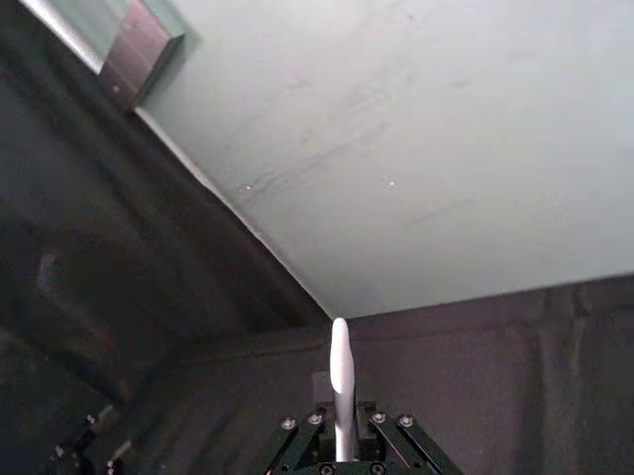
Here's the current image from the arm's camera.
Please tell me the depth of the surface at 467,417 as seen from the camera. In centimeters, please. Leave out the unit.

30.9

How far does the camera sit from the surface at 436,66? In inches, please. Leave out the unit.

22.0

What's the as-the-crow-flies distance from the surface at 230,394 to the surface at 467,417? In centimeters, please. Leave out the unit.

37.7

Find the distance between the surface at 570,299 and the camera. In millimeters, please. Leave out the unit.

324

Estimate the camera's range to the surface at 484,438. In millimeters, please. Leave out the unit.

288

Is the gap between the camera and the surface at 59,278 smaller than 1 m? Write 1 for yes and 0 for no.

1

